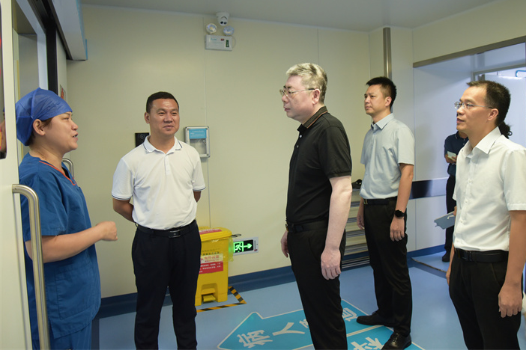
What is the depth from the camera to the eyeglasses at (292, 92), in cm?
182.5
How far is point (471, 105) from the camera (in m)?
1.938
